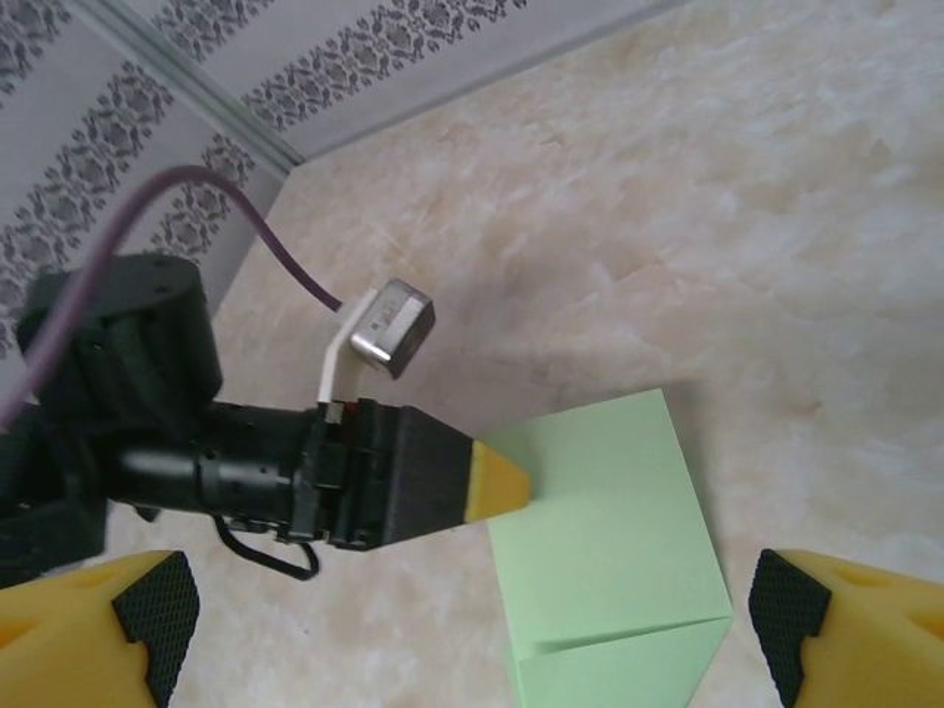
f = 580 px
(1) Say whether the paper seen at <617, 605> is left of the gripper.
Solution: No.
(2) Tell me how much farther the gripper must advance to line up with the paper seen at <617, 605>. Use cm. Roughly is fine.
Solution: 12
